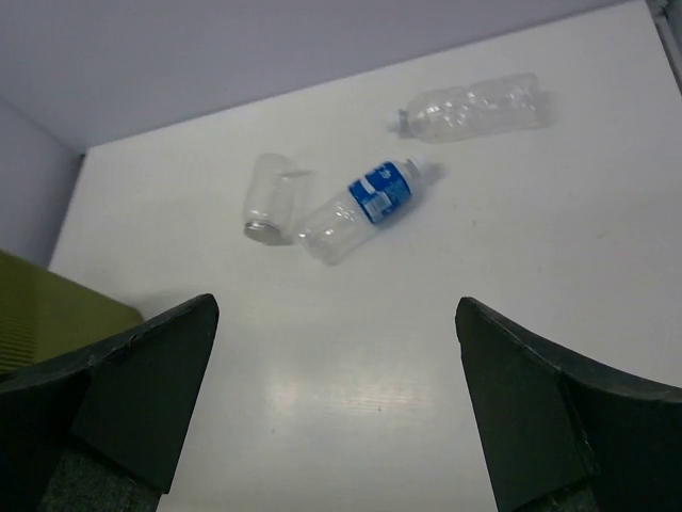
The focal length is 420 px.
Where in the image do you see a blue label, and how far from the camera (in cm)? (380, 192), 54.2 centimetres
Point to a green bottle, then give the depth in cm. Not in the image
